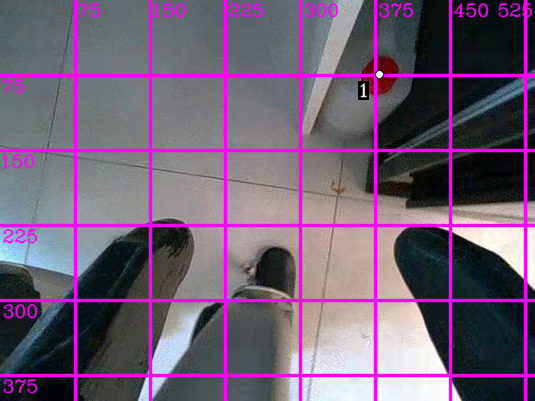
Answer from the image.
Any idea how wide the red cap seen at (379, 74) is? 42 millimetres
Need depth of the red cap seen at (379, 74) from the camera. 423 millimetres
